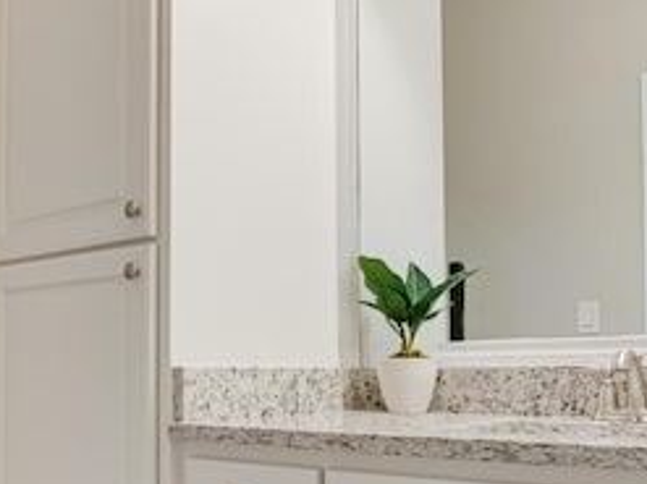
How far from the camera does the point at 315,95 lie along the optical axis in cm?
177

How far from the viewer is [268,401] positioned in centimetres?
148

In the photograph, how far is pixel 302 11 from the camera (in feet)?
5.81

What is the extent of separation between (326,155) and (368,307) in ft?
1.13

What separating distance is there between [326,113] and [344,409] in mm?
649

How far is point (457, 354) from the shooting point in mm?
1673

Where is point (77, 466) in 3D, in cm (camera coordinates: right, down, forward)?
(-47, 43, 143)

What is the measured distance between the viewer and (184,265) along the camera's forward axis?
1375 mm

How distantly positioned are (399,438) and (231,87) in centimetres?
79

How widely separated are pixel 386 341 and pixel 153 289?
0.61m

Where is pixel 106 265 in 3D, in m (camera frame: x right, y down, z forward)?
(-0.40, 0.05, 1.43)

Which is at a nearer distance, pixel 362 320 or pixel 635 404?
pixel 635 404

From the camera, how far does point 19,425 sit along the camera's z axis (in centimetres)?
155

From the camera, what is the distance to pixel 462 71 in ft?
5.95

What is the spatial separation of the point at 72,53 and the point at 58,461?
0.79 m

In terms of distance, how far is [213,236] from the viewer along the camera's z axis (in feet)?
4.73

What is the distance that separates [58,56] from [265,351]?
71 centimetres

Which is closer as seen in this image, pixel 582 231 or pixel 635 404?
pixel 635 404

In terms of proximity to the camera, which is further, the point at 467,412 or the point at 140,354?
the point at 467,412

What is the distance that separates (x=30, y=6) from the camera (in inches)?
66.7

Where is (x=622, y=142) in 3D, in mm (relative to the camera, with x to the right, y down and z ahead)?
(571, -179, 1607)
